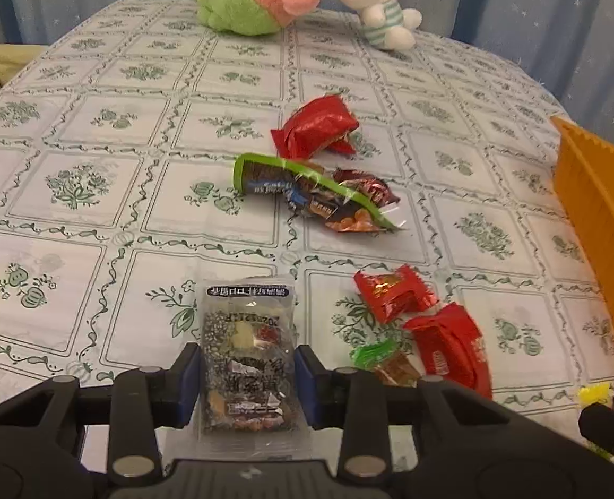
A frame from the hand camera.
<question>please estimate depth for the spot at [48, 341]
Measure in centimeters.</question>
<answer>16.6 cm</answer>
<question>please estimate depth for the spot at [292, 446]
Measure in centimeters.</question>
<answer>15.3 cm</answer>
<question>please estimate depth for the spot at [223, 350]
Measure in centimeters.</question>
<answer>14.9 cm</answer>
<question>please estimate depth for the spot at [431, 175]
Measure in centimeters.</question>
<answer>32.1 cm</answer>
<question>please estimate depth for the spot at [59, 269]
Measure in centimeters.</question>
<answer>19.4 cm</answer>
<question>please estimate depth for the spot at [311, 287]
Measure in centimeters.</question>
<answer>22.3 cm</answer>
<question>Tell me the distance from the camera to the spot at [117, 26]. Measure in centimeters.</question>
<answer>44.1 cm</answer>
